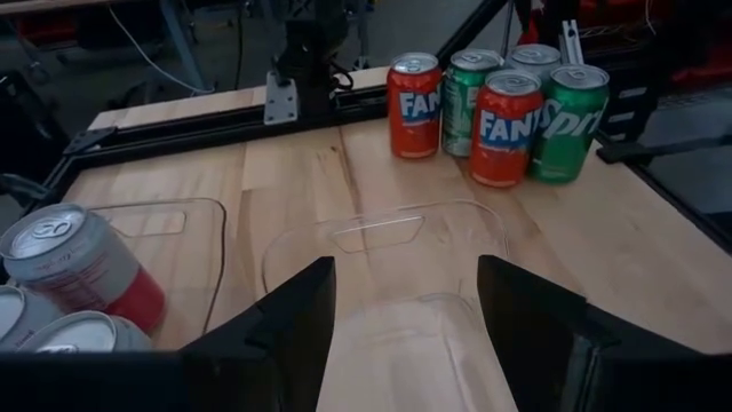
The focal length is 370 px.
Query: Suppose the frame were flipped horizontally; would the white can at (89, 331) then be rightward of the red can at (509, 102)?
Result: yes
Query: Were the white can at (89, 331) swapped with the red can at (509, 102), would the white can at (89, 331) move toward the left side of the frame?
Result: no
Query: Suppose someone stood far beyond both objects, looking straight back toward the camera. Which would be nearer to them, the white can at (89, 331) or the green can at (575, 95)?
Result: the green can
